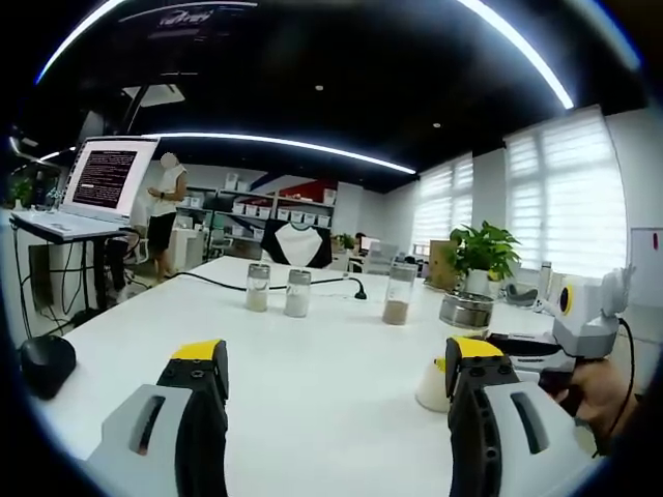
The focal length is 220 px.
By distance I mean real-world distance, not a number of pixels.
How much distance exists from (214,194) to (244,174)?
5.573 feet

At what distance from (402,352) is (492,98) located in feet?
9.333

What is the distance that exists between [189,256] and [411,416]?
3.865m

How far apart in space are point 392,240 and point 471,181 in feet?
8.351

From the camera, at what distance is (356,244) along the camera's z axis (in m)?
3.385

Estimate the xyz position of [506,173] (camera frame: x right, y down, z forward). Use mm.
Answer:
(2172, -948, 2094)

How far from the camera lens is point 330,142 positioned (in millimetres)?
3646

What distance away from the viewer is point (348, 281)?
92.3cm

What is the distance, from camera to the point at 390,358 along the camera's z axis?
278 mm

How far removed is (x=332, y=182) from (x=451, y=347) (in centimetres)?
538.7

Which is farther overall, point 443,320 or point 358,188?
point 358,188

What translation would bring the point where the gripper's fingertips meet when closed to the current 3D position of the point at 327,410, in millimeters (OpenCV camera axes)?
(-7, 99, 34)

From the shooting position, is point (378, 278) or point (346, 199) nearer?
point (378, 278)

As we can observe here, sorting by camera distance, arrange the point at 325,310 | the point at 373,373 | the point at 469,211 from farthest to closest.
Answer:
the point at 469,211, the point at 325,310, the point at 373,373

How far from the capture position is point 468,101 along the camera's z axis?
1844mm

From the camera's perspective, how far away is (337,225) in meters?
5.202

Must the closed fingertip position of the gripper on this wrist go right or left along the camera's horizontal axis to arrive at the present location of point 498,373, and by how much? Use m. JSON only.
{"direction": "right", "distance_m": 0.066}

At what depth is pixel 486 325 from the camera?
0.518 ft

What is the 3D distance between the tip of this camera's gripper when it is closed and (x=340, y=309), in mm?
393

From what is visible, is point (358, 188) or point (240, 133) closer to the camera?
point (240, 133)

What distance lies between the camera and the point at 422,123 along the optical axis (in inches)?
103.43

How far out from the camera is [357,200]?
534.6 centimetres

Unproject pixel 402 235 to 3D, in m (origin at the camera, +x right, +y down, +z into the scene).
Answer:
(1.403, -0.243, 4.644)

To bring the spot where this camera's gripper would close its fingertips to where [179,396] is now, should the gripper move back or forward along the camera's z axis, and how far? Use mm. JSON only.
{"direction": "back", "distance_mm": 76}

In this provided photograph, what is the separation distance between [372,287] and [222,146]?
4822 mm

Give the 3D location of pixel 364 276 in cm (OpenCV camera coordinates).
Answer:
(13.2, 15.5, 110.6)

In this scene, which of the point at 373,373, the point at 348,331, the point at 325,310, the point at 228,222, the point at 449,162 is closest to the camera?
the point at 373,373
